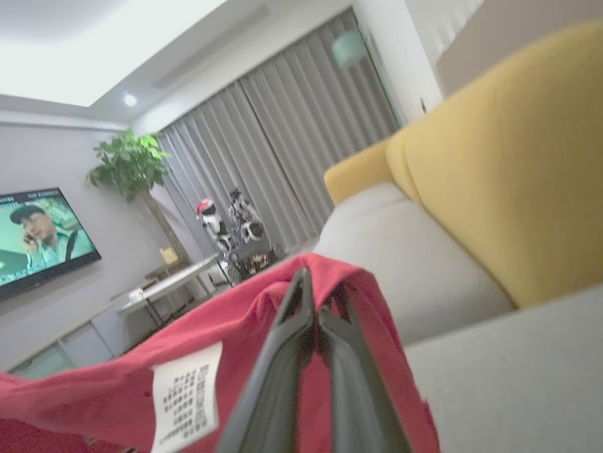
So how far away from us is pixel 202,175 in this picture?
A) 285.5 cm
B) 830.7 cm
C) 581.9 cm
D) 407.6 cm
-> D
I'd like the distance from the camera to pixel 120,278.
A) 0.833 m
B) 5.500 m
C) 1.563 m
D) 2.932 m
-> D
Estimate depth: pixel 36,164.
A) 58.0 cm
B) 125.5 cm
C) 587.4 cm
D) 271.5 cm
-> D
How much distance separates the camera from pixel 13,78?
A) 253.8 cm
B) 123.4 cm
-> A
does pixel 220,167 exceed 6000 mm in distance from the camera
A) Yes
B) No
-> B
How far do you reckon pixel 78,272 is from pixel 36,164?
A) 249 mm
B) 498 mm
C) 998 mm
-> C
